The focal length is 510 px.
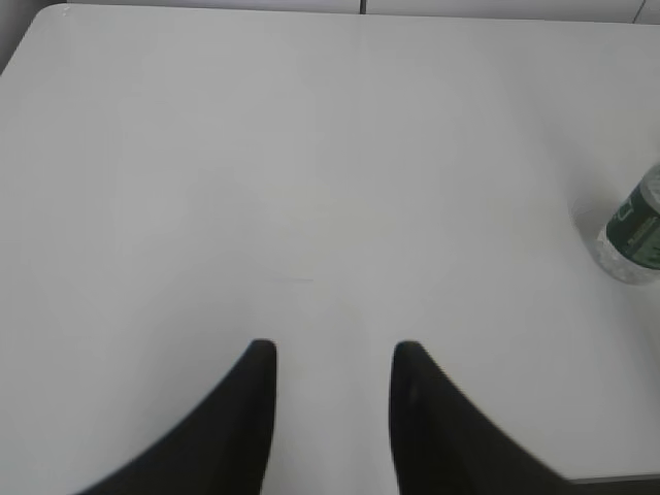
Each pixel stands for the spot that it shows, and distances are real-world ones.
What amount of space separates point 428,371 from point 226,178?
387mm

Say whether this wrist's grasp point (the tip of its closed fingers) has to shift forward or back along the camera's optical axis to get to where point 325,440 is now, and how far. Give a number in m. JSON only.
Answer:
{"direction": "forward", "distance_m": 0.203}

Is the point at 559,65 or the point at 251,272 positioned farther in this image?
the point at 559,65

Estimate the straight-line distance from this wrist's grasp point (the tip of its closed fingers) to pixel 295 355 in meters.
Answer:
0.246

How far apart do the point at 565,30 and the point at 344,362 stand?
576mm

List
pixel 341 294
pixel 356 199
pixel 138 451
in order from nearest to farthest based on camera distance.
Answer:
1. pixel 138 451
2. pixel 341 294
3. pixel 356 199

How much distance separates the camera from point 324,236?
16.89 inches

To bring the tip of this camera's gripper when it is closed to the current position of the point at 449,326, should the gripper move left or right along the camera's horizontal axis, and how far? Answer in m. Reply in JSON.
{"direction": "right", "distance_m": 0.088}

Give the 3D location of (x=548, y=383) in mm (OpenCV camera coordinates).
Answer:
(153, 107, 359)

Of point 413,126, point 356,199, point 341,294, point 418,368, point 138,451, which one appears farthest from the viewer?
point 413,126

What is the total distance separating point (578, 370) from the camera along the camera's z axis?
367mm

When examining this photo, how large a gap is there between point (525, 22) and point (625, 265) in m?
0.422

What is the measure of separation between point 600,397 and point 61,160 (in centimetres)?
47.9

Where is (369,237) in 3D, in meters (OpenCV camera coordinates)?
(0.034, 0.006, 0.432)

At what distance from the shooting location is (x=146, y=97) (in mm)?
530

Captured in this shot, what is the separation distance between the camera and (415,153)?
1.661 ft

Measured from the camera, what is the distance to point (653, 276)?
40.8 cm

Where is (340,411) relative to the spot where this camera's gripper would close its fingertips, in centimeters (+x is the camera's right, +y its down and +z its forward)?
(0.5, 8.8, 21.5)

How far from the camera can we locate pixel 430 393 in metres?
0.092

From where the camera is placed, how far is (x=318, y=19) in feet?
2.164

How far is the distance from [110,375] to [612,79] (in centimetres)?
62.2

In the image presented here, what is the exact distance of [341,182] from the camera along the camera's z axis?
472 mm

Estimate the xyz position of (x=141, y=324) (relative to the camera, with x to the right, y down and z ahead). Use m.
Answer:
(-0.134, 0.067, 0.365)

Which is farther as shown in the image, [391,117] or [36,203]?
[391,117]

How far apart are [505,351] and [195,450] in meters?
0.338

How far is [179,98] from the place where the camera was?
1.749ft

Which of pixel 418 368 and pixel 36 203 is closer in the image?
pixel 418 368
